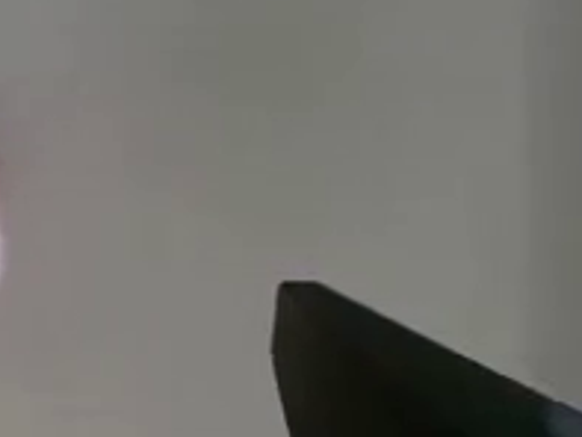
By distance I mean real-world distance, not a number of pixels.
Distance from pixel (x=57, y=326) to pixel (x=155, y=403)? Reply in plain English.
From pixel (x=155, y=403) to pixel (x=57, y=326) it is 2.6 centimetres.
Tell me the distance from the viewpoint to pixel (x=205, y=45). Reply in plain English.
The photo places pixel (x=205, y=45) at a depth of 19.3 centimetres.
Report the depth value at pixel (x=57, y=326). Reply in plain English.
The depth of pixel (x=57, y=326) is 19.3 centimetres.
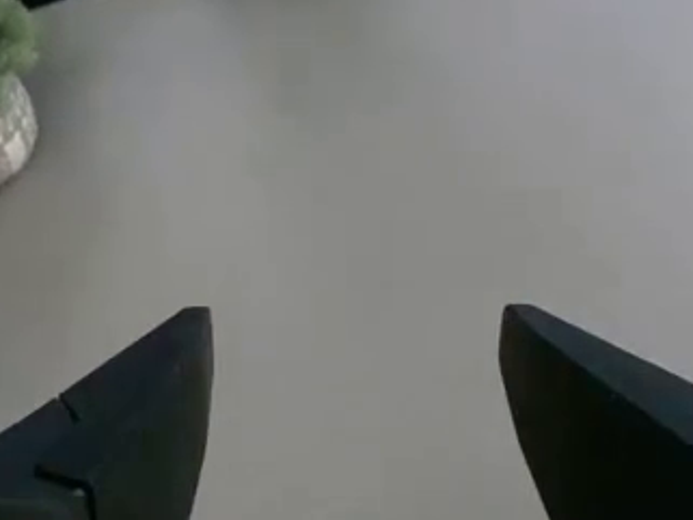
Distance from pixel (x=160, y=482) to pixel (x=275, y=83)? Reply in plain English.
From pixel (x=275, y=83) to pixel (x=160, y=482) it is 36.5 centimetres.
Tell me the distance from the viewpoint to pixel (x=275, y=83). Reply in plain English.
The photo places pixel (x=275, y=83) at a depth of 41.7 centimetres.
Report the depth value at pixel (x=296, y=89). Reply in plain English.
The depth of pixel (x=296, y=89) is 41.1 centimetres.
